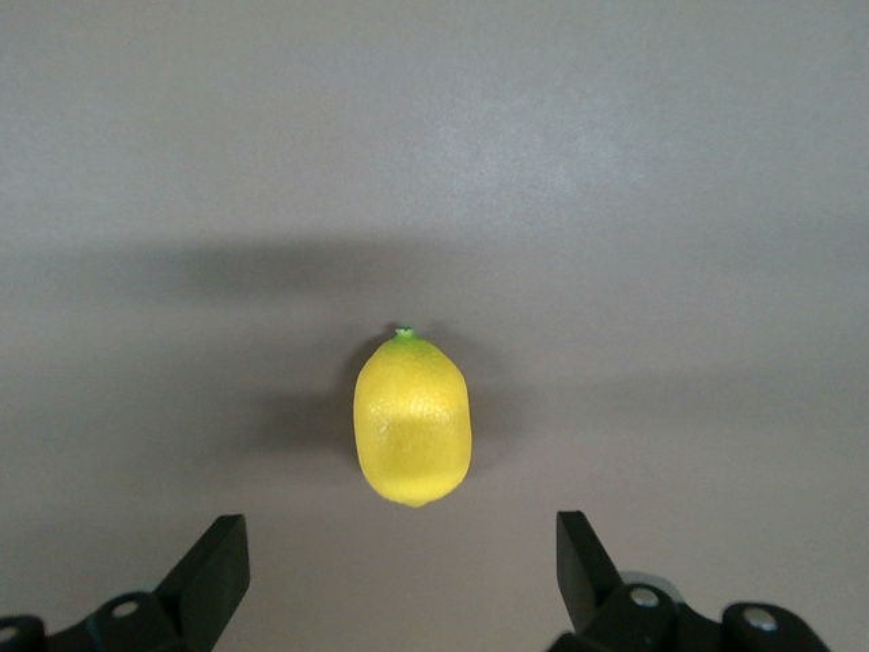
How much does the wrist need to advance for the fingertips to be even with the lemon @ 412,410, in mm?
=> Looks like 76 mm.
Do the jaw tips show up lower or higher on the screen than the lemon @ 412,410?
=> The jaw tips are lower in the photo.
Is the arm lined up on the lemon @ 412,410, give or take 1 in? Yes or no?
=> yes
